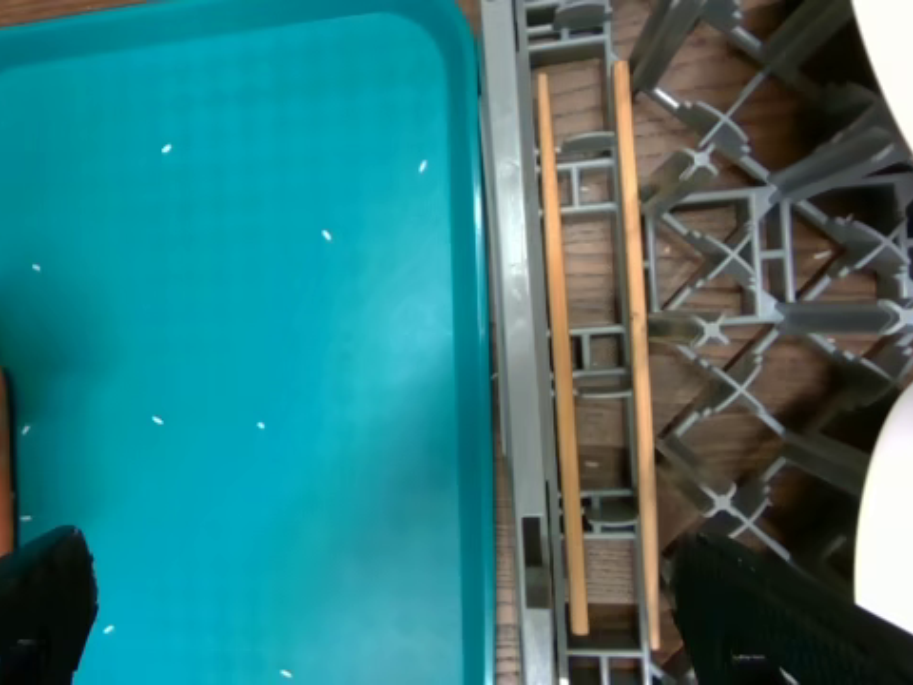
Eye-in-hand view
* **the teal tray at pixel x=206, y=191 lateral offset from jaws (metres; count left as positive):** +0.093
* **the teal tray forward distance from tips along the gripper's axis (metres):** 0.246
